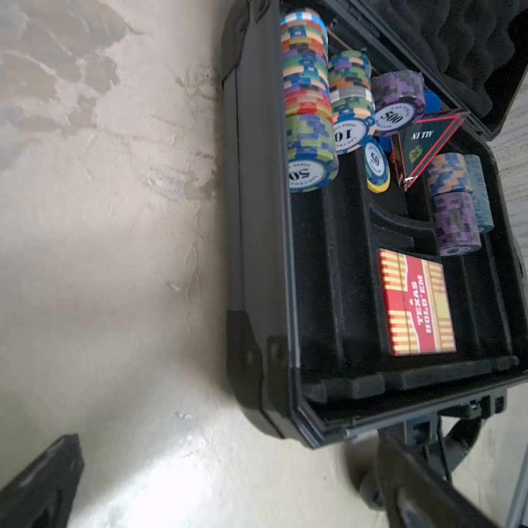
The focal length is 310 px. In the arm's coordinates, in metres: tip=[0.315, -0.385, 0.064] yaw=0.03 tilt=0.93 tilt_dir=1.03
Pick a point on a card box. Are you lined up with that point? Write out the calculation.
Card box: pixel (418, 304)
Where the gripper would land, going straight down: (169, 424)
Offset right in the image: about 0.178 m
Offset up in the image: about 0.061 m
Image right, in the arm's axes = (cos(yaw), sin(yaw)) = (cos(0.03), sin(0.03)) = (1.000, 0.030)
Image up, in the arm's axes = (-sin(yaw), cos(yaw)) = (-0.030, 1.000)
Move = offset right * image right + offset up * image up = 0.178 * (1.000, 0.030) + 0.061 * (-0.030, 1.000) = (0.176, 0.066) m
New position = tip + move = (0.315, -0.385) + (0.176, 0.066) = (0.491, -0.319) m
Distance to move = sqrt(0.176^2 + 0.066^2) = 0.188 m
Lined up (within 0.02 m)? 0.188 >= 0.02, so no
